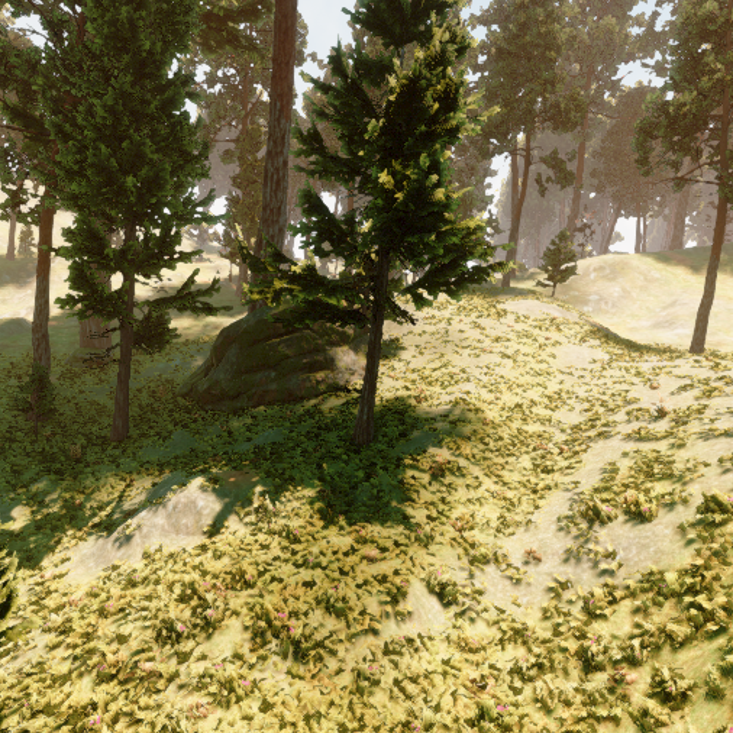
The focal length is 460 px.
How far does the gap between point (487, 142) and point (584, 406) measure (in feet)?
91.3

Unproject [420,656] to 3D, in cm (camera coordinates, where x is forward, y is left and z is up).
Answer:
(969, -112, -601)

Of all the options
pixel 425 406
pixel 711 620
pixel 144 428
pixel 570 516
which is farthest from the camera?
pixel 144 428

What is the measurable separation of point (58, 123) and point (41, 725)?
62.0 ft

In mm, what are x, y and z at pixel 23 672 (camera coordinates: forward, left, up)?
(9410, 7000, -6247)

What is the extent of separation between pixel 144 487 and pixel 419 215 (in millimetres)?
13681

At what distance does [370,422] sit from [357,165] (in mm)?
9595

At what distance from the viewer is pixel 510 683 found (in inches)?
357

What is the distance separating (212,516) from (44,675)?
5212mm

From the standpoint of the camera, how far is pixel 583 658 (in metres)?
9.06

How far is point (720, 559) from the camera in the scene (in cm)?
896

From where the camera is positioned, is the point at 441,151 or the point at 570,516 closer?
the point at 570,516

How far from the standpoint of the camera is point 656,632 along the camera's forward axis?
339 inches

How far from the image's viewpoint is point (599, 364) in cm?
2343

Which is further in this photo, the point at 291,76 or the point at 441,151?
the point at 291,76

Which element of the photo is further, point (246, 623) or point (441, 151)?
point (441, 151)

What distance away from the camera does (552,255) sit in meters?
38.1

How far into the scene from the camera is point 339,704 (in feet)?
27.2

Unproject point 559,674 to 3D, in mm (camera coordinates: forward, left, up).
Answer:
(8997, -3693, -5887)

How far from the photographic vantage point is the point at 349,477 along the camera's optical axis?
50.1 feet

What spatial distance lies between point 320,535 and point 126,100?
17588mm

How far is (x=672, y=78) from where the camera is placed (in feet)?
89.8

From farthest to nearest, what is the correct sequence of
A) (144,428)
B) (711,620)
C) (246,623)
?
(144,428) > (246,623) > (711,620)
